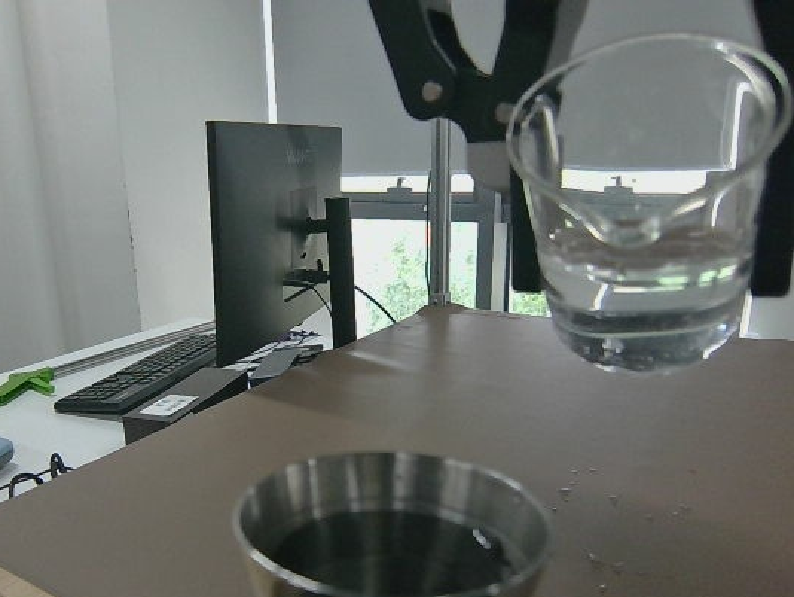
Q1. With the gripper at the image centre, which of its sides is more likely to bump the cup, right or left?
A1. right

Q2. Would the test x > width / 2 evaluate to true for the cup?
A2. yes

